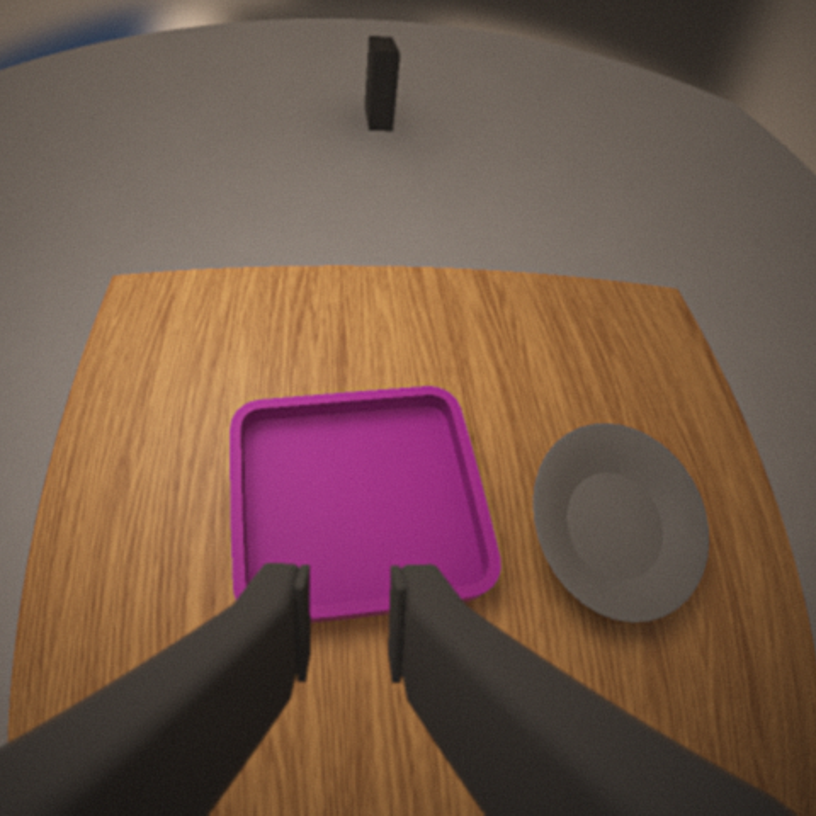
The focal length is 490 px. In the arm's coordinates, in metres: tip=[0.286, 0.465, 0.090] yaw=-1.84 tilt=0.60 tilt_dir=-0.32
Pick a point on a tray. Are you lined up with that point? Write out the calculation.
Tray: pixel (359, 495)
Spot straight below the gripper: (338, 658)
Error right in the image ≈ 0.011 m
Error up in the image ≈ 0.099 m
Image right, in the arm's axes = (cos(yaw), sin(yaw)) = (cos(-1.84), sin(-1.84)) = (-0.266, -0.964)
Image up, in the arm's axes = (-sin(yaw), cos(yaw)) = (0.964, -0.266)
Move = error right · image right + error up · image up = 0.011 · (-0.266, -0.964) + 0.099 · (0.964, -0.266) = (0.093, -0.037) m
Goal = tip + move = (0.286, 0.465) + (0.093, -0.037) = (0.379, 0.428) m
Length of the move = √(0.093² + (-0.037)²) = 0.100 m
Lined up (within 0.02 m)? 0.100 ≥ 0.02, so no
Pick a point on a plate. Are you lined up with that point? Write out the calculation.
Plate: pixel (621, 522)
Spot straight below the gripper: (338, 658)
Error right in the image ≈ 0.188 m
Error up in the image ≈ 0.077 m
Image right, in the arm's axes = (cos(yaw), sin(yaw)) = (cos(-1.84), sin(-1.84)) = (-0.266, -0.964)
Image up, in the arm's axes = (-sin(yaw), cos(yaw)) = (0.964, -0.266)
Move = error right · image right + error up · image up = 0.188 · (-0.266, -0.964) + 0.077 · (0.964, -0.266) = (0.024, -0.202) m
Goal = tip + move = (0.286, 0.465) + (0.024, -0.202) = (0.310, 0.263) m
Length of the move = √(0.024² + (-0.202)²) = 0.203 m
Lined up (within 0.02 m)? 0.203 ≥ 0.02, so no
